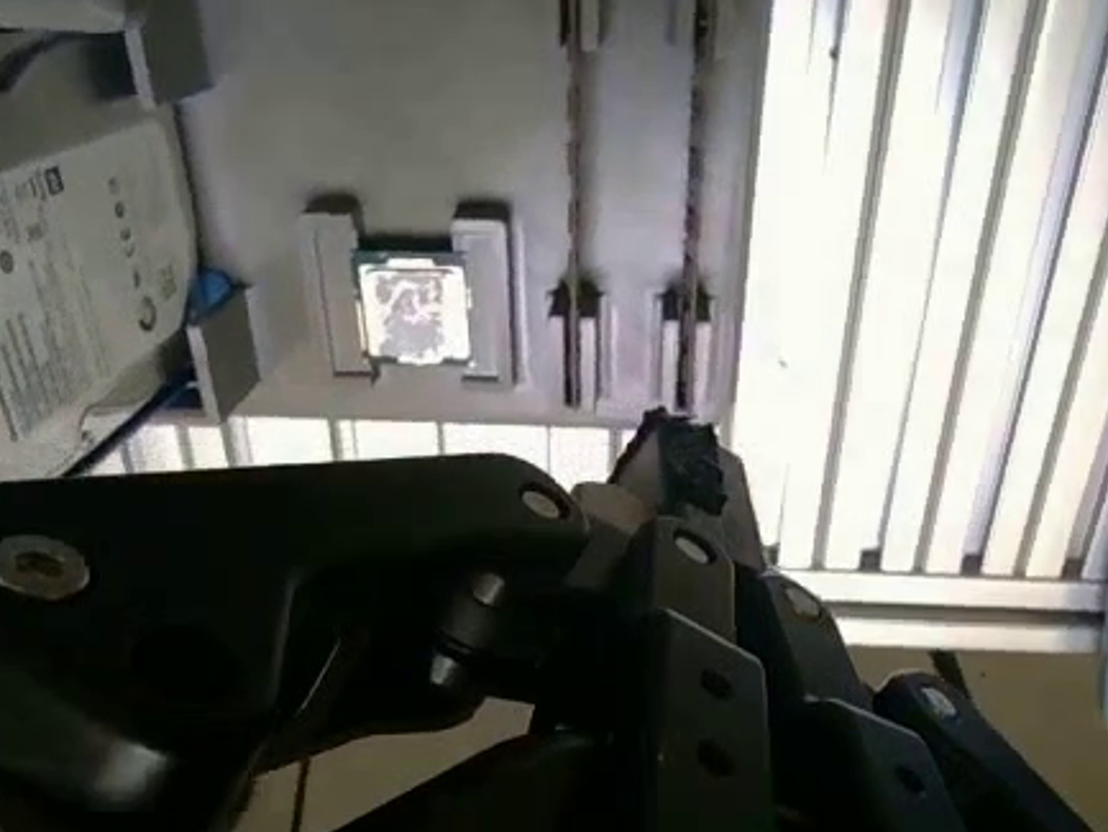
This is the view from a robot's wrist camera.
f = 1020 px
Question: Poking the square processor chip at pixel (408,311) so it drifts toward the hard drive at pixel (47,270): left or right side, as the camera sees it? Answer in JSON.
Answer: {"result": "right"}

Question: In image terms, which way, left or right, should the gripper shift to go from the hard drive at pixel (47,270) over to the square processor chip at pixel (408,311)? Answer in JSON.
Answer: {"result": "right"}

